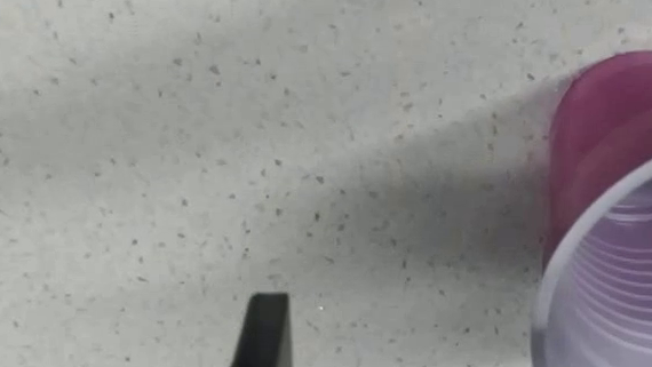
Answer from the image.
Measured point to point, the surface at x=325, y=350 and the surface at x=547, y=161 are 0.11 metres apart.
Relative to the camera, the surface at x=499, y=354 sits at a depth of 0.31 metres.
The real-world distance between the surface at x=499, y=354 and the surface at x=26, y=324 is approximately 0.19 metres.
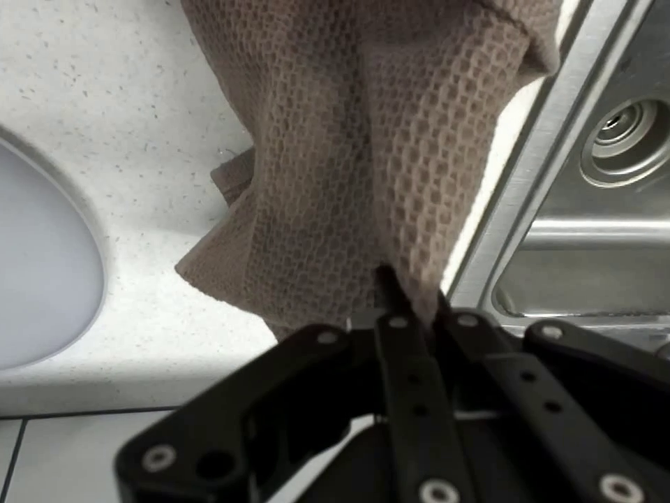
Measured point to point, the surface at x=313, y=353 and the surface at x=516, y=358 are 0.04 metres apart.
Relative to the camera, the surface at x=197, y=391 sits at a depth of 0.51 metres.
The real-world distance between the surface at x=32, y=216 and the surface at x=58, y=162 is approximately 0.05 metres.
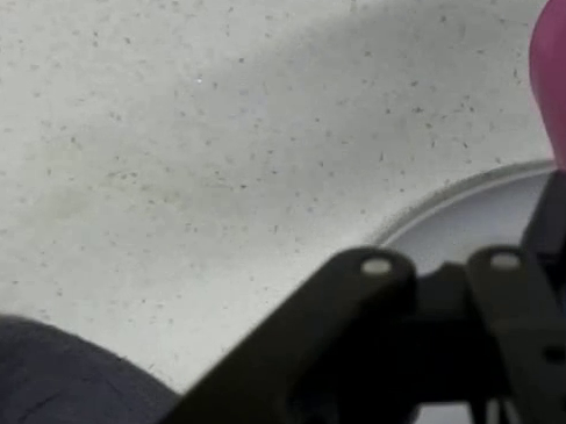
Measured point to point, the surface at x=178, y=390 and the surface at x=451, y=121 are 0.23 metres apart.
Relative to the camera, the surface at x=185, y=92 sits at a depth of 0.37 metres.
The real-world distance between the surface at x=276, y=346 and the surface at x=20, y=107 is approximately 0.30 metres.
